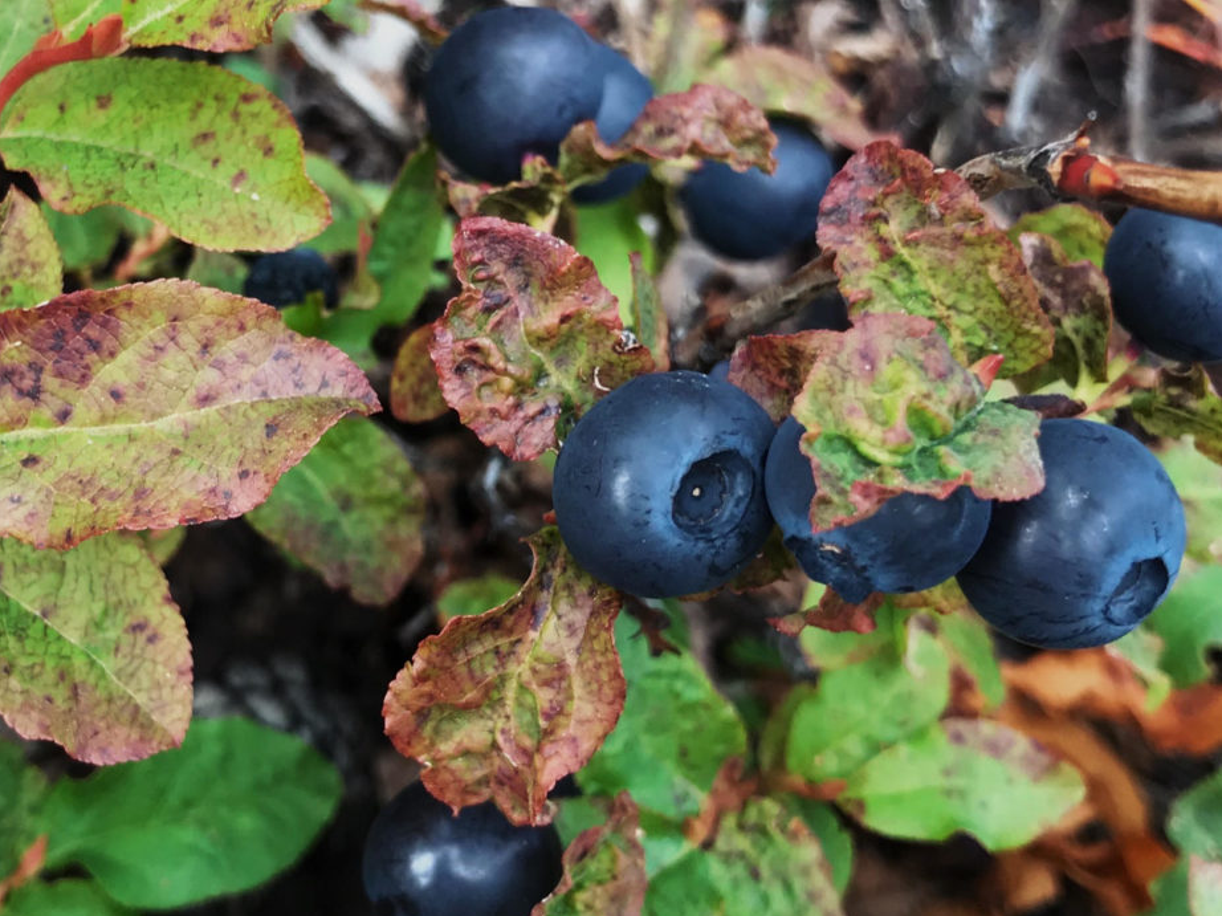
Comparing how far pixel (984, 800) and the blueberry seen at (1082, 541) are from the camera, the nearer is the blueberry seen at (1082, 541).
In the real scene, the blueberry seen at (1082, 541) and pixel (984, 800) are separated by 42 mm, point to point.
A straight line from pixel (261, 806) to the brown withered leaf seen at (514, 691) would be 40 mm long.
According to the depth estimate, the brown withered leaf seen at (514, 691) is 105 mm from the camera.
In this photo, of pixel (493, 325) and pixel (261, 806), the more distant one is pixel (261, 806).
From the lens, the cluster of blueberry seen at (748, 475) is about 101 mm away.
